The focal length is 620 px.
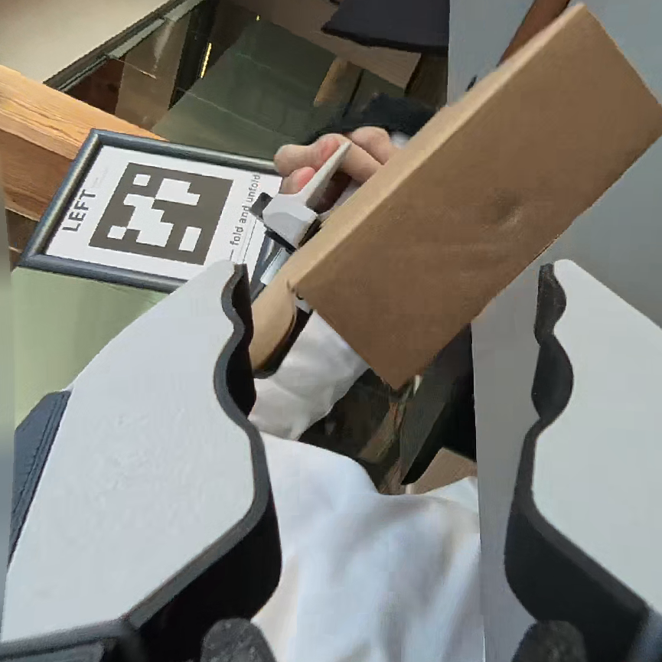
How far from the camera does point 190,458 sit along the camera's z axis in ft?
0.271

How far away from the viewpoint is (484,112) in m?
0.149

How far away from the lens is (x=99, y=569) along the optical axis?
0.070 meters

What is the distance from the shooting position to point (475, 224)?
15.5 cm

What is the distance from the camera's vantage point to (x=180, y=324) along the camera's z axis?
4.25 inches

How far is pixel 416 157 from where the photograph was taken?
0.508ft

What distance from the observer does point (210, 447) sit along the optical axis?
0.084 metres

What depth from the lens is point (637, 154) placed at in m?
0.155

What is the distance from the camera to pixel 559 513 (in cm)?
7.1
